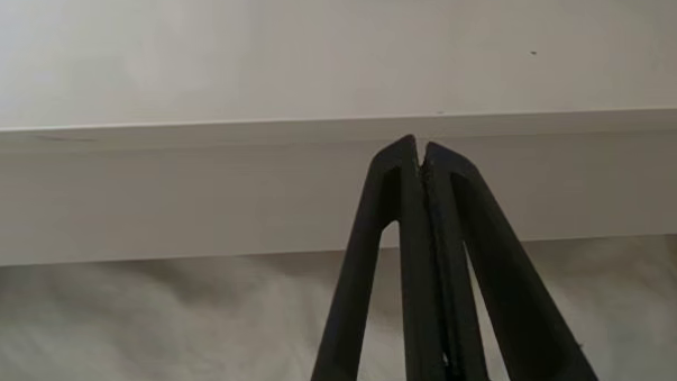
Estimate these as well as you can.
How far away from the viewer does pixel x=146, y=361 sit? Maybe 66.6 cm.
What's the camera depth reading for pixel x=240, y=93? About 37.7 cm.
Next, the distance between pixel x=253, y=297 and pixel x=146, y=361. Around 11.7 cm, point to point.
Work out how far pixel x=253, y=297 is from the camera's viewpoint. It's 64.9 cm away.
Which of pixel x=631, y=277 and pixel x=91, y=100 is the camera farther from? Pixel x=631, y=277 is farther.
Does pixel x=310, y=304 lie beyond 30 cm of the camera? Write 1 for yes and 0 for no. 1
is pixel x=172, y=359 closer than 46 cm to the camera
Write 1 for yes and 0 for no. 0
